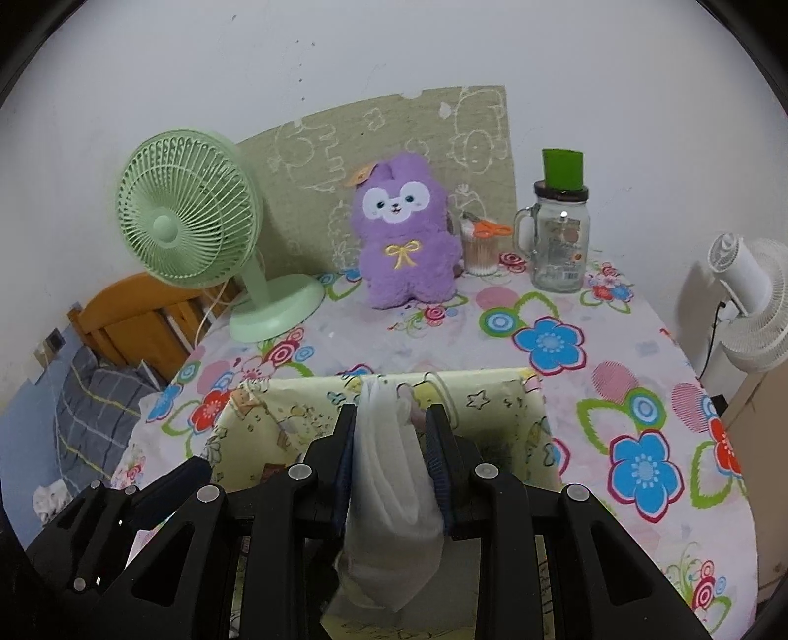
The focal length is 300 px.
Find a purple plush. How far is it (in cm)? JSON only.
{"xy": [409, 256], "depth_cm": 36.8}
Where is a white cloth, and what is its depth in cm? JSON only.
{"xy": [389, 559], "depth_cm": 7.4}
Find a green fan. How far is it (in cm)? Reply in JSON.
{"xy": [190, 205], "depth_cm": 25.0}
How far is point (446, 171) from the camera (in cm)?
40.9
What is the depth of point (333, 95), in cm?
34.4
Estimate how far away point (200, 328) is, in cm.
63.1
